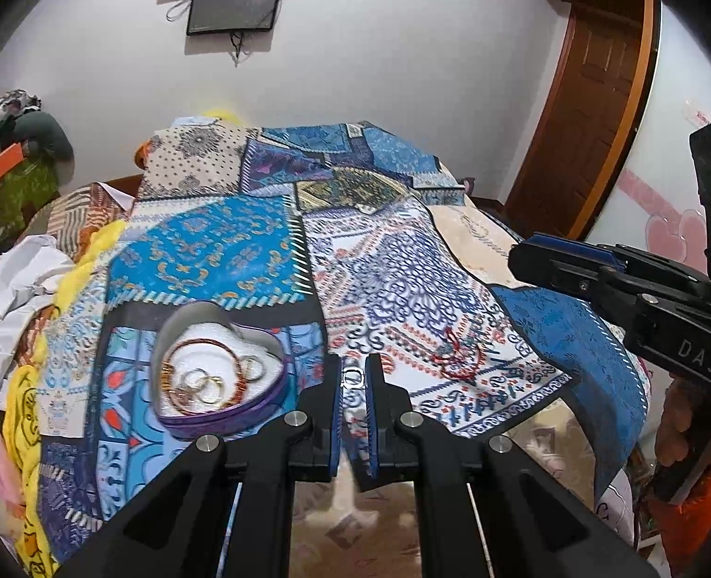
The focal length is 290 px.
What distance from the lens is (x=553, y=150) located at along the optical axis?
4.850 ft

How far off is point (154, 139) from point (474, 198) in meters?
2.172

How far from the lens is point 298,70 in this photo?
1.074 m

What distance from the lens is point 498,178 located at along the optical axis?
1973mm

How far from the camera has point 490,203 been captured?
2127mm

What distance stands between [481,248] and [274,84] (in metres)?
1.310

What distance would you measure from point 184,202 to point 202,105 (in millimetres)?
1006

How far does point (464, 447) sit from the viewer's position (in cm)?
6.8

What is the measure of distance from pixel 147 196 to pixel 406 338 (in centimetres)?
55.7

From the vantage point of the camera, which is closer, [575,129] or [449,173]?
[449,173]

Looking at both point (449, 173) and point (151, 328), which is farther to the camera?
point (449, 173)

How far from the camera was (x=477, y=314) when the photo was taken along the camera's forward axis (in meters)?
0.231

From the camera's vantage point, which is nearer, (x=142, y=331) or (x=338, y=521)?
(x=338, y=521)

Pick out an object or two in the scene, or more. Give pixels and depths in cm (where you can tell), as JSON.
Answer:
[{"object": "wooden door", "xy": [583, 111]}, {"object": "red-gold bangle", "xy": [200, 355]}, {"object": "red cord bracelet", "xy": [457, 360]}, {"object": "purple heart-shaped tin", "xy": [224, 411], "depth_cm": 14.5}, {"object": "small silver ring", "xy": [353, 377]}]

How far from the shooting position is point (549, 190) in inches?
61.97

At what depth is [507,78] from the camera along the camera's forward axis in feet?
4.371

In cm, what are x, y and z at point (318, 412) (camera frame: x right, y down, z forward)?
(-1.2, 3.9, 8.4)

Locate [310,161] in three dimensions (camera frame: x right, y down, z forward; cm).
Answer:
(-11.0, -30.9, 64.5)
